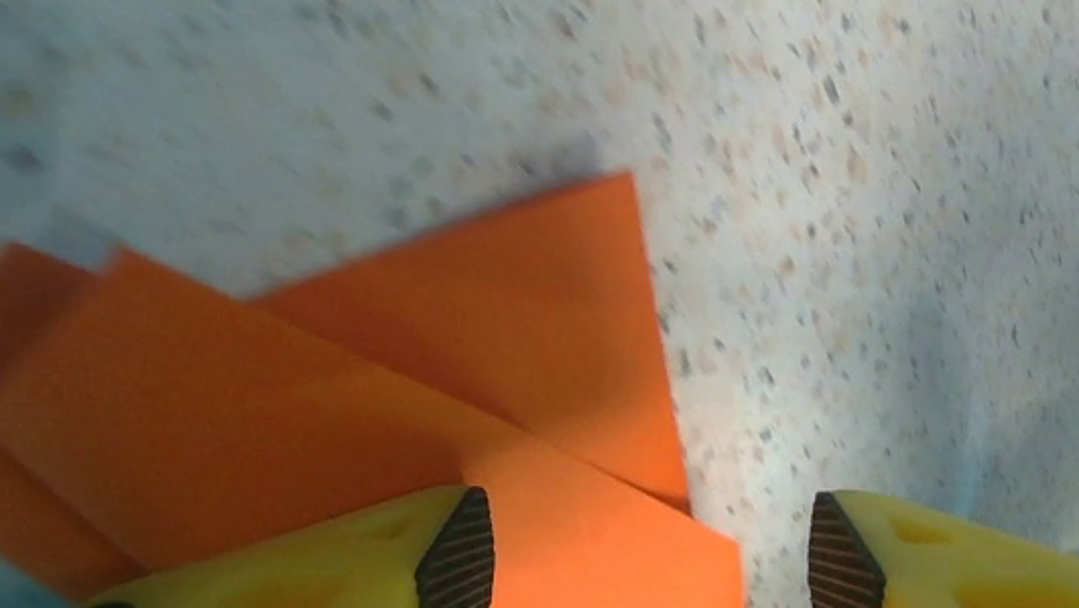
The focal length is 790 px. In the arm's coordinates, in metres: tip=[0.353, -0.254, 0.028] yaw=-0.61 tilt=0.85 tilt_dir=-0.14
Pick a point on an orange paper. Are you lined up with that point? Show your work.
Orange paper: pixel (519, 308)
Spot straight below the gripper: (550, 477)
Error right in the image ≈ -0.006 m
Error up in the image ≈ 0.024 m
Image right, in the arm's axes = (cos(yaw), sin(yaw)) = (cos(-0.61), sin(-0.61)) = (0.820, -0.573)
Image up, in the arm's axes = (-sin(yaw), cos(yaw)) = (0.573, 0.820)
Move = error right * image right + error up * image up = -0.006 * (0.820, -0.573) + 0.024 * (0.573, 0.820) = (0.009, 0.023) m
Target = tip + move = (0.353, -0.254) + (0.009, 0.023) = (0.362, -0.231) m
Distance to move = sqrt(0.009^2 + 0.023^2) = 0.025 m
Lined up (within 0.02 m)? 0.025 >= 0.02, so no
